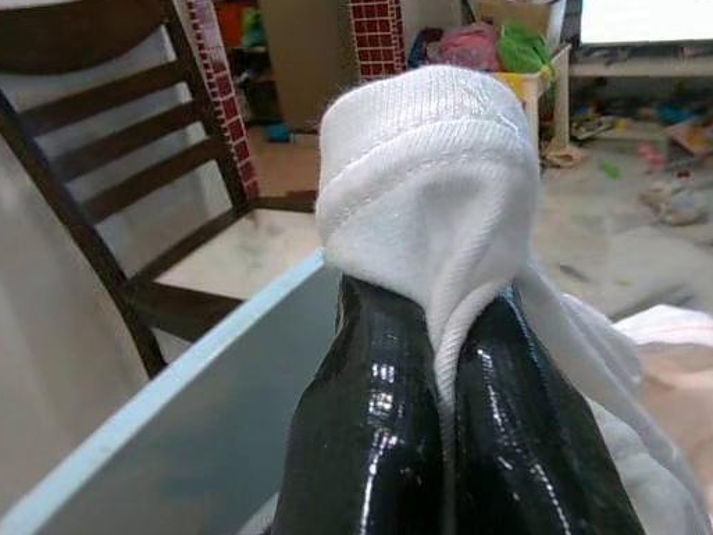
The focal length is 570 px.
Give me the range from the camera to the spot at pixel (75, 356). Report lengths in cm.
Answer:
102.5
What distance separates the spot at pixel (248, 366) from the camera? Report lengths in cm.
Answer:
41.8
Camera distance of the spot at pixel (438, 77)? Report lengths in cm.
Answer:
7.9
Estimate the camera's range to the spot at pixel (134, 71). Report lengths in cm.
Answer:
102.1
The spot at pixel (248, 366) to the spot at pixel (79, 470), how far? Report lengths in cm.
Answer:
12.6
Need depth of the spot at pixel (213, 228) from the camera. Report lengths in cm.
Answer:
105.8
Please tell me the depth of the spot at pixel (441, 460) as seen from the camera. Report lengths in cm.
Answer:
6.3
